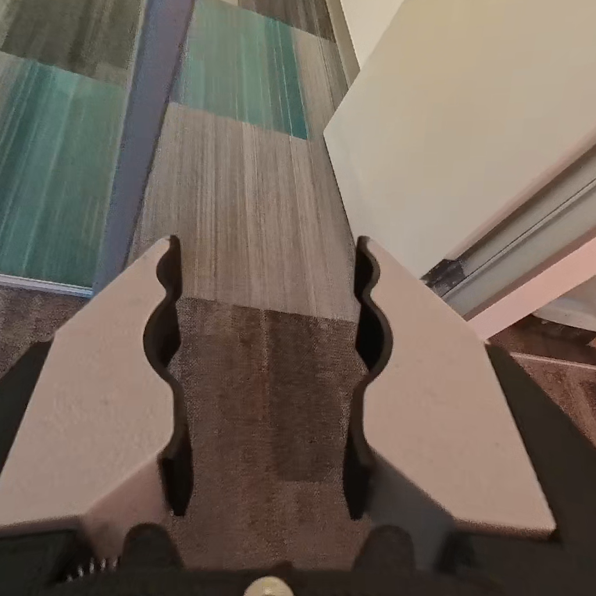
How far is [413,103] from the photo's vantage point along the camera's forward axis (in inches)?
59.93

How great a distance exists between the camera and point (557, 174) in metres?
1.125

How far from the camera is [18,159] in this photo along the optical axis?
1331 millimetres

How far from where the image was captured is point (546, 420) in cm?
8.0

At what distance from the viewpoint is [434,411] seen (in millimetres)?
80

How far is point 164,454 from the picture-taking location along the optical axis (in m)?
0.070

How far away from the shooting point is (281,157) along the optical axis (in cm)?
186.7

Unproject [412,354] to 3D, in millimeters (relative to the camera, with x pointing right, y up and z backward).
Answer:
(21, -10, -91)

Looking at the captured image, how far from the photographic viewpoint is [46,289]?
3.842 feet

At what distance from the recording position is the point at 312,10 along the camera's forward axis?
8.804 feet
